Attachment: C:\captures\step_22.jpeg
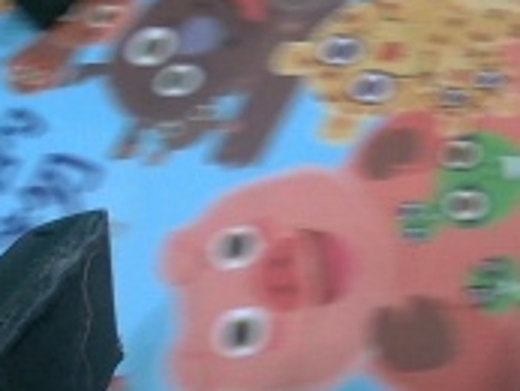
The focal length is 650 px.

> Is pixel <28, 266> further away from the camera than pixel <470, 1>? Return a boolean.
False
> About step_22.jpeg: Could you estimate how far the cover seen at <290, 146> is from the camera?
15.4cm
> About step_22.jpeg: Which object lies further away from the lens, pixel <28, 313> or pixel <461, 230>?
Pixel <461, 230>
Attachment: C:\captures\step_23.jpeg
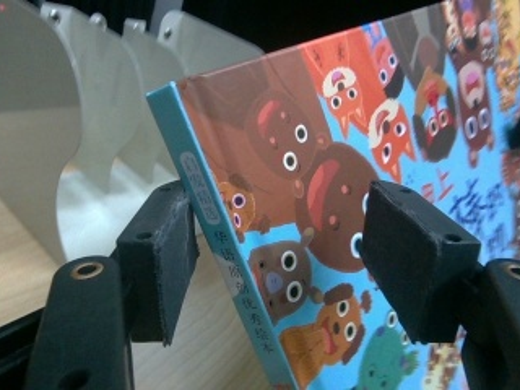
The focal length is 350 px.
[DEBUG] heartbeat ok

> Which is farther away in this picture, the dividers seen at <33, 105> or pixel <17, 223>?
Pixel <17, 223>
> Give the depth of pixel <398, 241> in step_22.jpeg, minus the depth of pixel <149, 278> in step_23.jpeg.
6.6cm
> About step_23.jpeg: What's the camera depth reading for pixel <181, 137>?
8.9cm
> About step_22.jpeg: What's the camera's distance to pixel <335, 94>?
15.5cm
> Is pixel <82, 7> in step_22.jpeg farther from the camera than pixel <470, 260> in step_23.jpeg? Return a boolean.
True
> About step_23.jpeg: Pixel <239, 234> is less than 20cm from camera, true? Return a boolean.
True
